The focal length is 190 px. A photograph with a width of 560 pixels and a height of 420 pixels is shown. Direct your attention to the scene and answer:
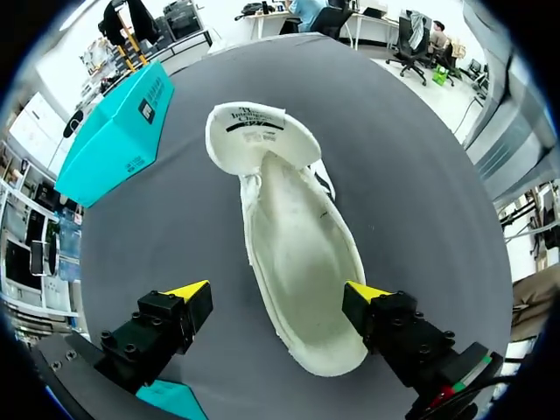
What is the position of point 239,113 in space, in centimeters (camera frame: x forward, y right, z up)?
(8.6, -2.1, 5.4)

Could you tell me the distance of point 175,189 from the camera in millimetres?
269

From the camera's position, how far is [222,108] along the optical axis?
7.8 centimetres

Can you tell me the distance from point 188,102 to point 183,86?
155 mm

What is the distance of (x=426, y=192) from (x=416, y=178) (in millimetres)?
29

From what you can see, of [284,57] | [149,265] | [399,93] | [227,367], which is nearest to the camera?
[227,367]

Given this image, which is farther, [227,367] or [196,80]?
[196,80]

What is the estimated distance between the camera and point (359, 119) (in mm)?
282

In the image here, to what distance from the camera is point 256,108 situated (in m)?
0.084

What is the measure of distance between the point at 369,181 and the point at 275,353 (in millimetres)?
256

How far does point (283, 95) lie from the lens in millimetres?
327

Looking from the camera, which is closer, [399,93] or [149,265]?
[149,265]

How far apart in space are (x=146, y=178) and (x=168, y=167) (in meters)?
0.058

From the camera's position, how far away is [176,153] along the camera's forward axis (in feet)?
0.988

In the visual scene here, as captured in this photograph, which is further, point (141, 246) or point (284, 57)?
point (284, 57)

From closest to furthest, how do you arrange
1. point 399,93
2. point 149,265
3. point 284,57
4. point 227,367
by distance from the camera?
point 227,367 < point 149,265 < point 399,93 < point 284,57

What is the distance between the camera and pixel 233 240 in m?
0.227

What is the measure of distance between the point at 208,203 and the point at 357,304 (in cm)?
22.7

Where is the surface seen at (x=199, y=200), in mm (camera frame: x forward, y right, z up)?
(254, -116, 20)

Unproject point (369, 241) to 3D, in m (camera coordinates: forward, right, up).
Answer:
(0.207, 0.112, -0.034)

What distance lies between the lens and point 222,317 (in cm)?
19.3

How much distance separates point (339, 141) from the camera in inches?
10.49

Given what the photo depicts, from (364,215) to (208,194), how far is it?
218mm
